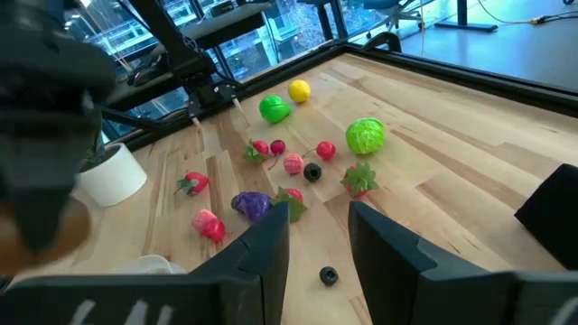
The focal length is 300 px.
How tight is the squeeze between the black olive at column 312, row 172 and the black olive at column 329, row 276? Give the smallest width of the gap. About 5 inches.
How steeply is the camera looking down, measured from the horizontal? About 32°.
